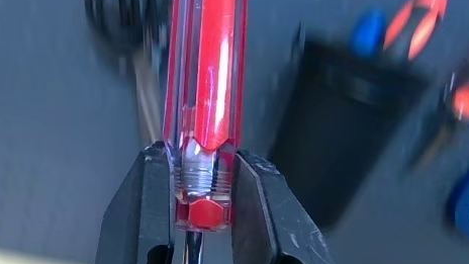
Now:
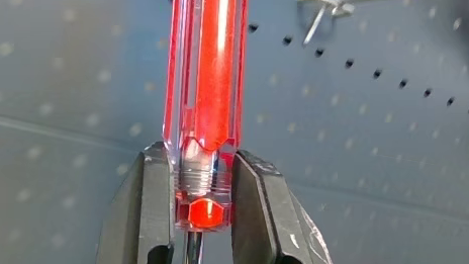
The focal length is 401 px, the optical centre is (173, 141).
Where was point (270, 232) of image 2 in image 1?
on the gripper
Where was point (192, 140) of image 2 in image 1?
moved
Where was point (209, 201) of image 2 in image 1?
moved
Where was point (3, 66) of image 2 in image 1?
out of view
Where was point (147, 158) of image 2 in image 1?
on the gripper
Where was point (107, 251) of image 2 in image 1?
on the gripper
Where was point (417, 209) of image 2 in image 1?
out of view
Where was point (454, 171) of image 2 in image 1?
out of view
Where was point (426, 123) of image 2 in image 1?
out of view
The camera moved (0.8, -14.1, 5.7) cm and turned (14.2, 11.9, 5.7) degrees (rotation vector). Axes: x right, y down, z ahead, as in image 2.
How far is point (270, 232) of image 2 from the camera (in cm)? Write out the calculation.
Match in image 1: it moves with the camera, so can't triangulate
Depth by eye ≈ 8.5 cm
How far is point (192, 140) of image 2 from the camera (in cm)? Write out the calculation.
Match in image 1: it moved, so can't triangulate
Depth by eye ≈ 11.9 cm
